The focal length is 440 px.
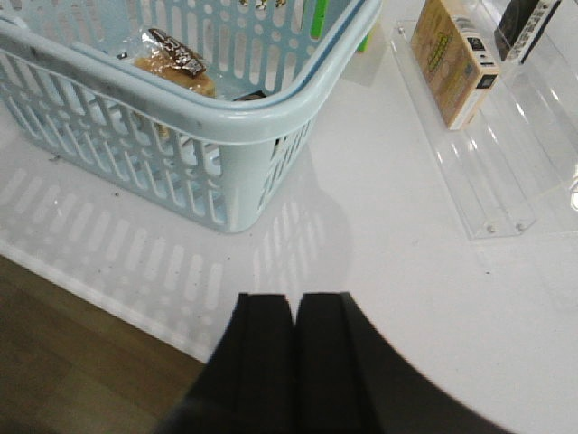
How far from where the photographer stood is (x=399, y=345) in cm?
37.2

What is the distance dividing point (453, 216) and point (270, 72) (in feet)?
0.787

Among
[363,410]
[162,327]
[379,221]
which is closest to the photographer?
[363,410]

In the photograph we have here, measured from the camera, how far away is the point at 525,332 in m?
0.391

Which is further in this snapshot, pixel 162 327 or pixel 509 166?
pixel 509 166

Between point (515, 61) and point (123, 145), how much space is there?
1.318 feet

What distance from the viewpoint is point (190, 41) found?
48.6cm

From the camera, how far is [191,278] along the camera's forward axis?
0.386 meters

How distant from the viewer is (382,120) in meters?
0.519

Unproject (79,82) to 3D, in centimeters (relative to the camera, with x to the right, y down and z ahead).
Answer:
(-12.0, -7.2, 26.2)

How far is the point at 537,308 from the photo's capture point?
405 mm

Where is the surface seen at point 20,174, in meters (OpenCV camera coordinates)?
(-0.252, -0.031, 0.426)

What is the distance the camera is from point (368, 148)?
19.39 inches

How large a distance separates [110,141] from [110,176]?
71mm

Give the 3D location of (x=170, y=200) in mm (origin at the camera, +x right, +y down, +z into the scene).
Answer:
(-103, -5, 394)

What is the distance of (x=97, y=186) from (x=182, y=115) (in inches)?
8.75

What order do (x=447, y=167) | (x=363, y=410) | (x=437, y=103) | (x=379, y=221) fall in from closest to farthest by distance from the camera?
(x=363, y=410), (x=379, y=221), (x=447, y=167), (x=437, y=103)

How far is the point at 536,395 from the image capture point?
361 mm

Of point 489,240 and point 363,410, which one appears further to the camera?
point 489,240

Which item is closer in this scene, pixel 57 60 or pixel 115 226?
pixel 57 60

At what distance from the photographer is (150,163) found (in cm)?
35.6

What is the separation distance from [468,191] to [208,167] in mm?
293
